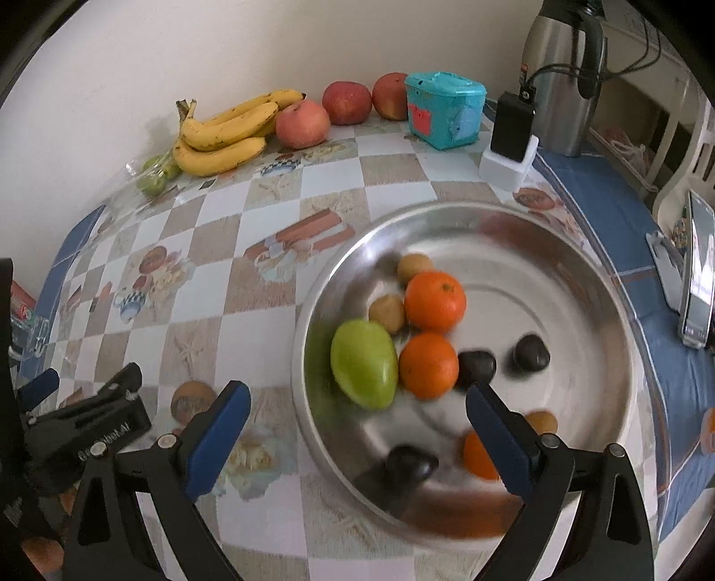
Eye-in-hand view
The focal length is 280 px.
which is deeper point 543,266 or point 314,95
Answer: point 314,95
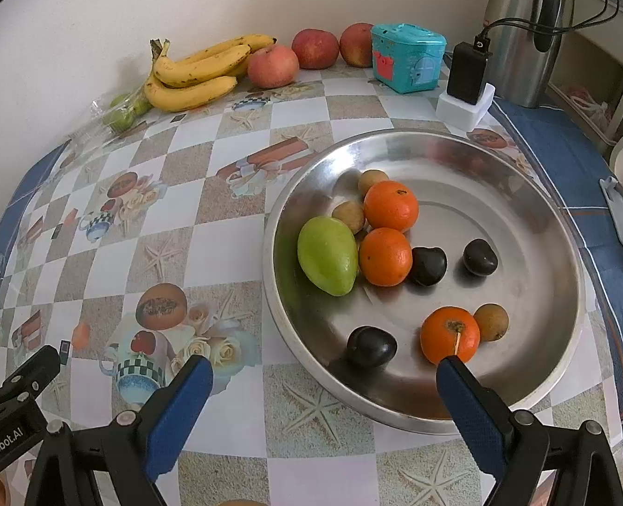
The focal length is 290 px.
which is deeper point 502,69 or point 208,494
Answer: point 502,69
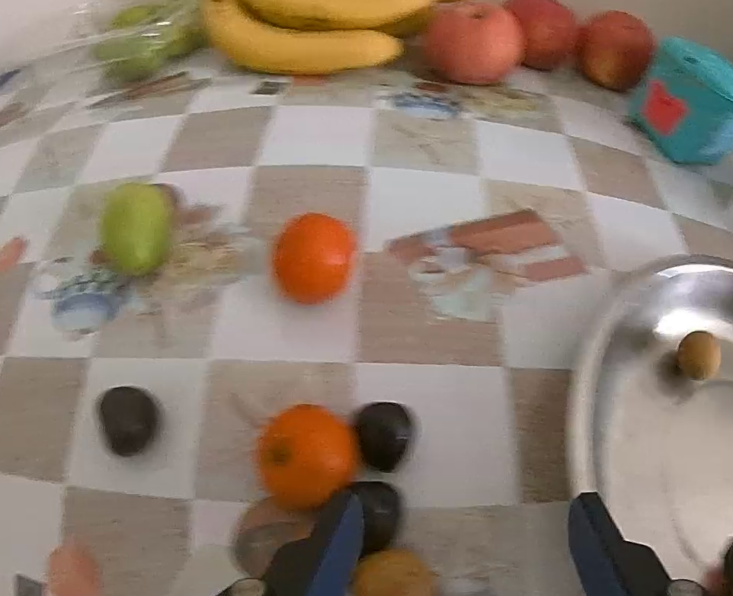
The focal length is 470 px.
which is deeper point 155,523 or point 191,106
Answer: point 191,106
